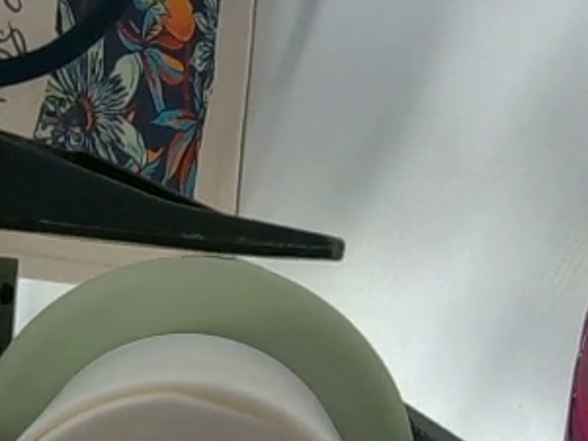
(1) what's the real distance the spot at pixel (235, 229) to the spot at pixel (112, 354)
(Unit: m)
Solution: 0.059 meters.
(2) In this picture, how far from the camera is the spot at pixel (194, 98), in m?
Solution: 0.463 meters.
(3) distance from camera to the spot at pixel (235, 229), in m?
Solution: 0.158 meters.
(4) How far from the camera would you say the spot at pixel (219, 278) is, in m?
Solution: 0.113 meters.
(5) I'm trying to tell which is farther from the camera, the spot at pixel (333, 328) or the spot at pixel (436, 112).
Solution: The spot at pixel (436, 112).
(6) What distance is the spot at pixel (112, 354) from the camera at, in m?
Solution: 0.103 meters.
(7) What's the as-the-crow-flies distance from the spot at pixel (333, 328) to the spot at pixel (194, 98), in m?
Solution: 0.367 meters.
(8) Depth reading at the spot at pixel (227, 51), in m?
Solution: 0.486 meters.
